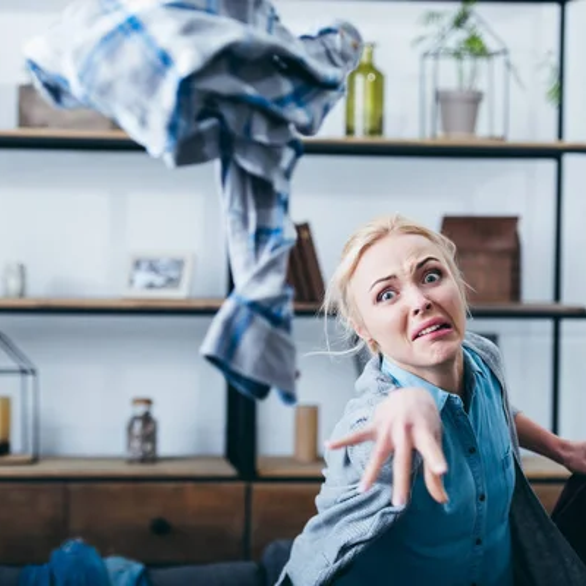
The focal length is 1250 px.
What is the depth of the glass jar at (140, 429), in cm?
368.2
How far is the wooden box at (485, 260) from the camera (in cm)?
372.9
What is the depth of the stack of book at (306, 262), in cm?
360.7
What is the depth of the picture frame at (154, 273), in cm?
370.5
